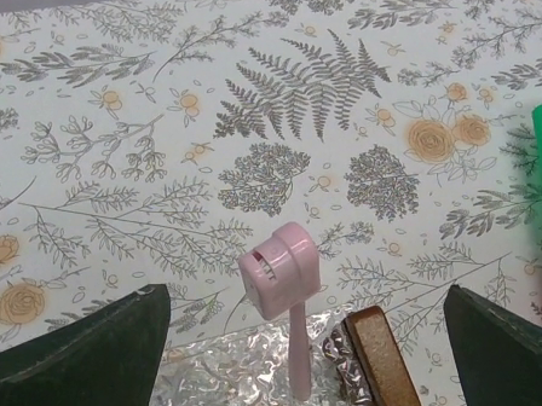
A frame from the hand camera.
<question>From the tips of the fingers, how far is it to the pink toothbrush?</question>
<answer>The fingertips are 0.020 meters from the pink toothbrush.</answer>
